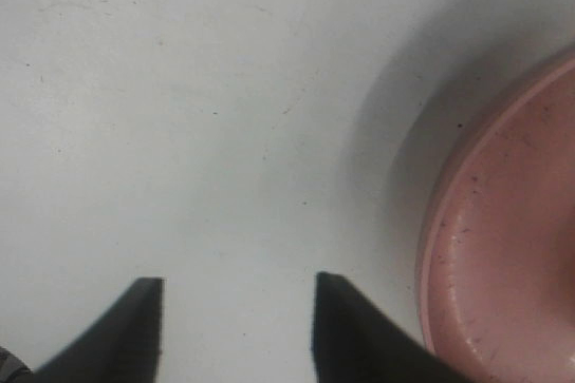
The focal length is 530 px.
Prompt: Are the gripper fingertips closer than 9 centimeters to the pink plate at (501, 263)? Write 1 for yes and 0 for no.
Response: 0

